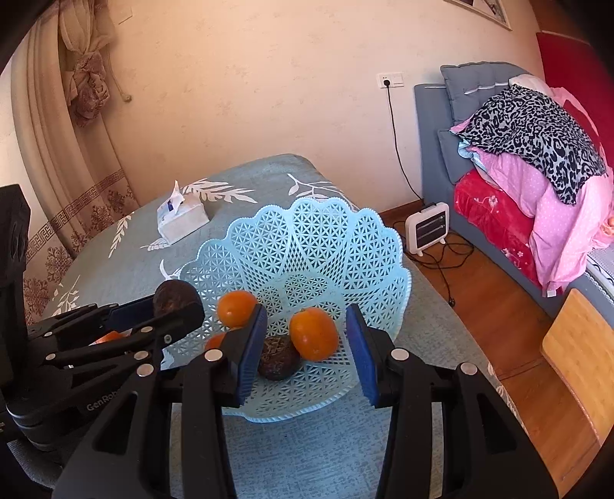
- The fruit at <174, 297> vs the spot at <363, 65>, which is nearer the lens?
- The fruit at <174, 297>.
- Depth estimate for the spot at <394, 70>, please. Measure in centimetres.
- ~97.9 centimetres.
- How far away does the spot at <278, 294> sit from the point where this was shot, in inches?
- ~9.2 inches.
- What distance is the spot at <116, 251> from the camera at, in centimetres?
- ~43.8 centimetres.
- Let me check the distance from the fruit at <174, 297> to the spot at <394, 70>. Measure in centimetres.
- ~148.8 centimetres.
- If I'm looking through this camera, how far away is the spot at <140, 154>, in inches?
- ~36.3 inches.
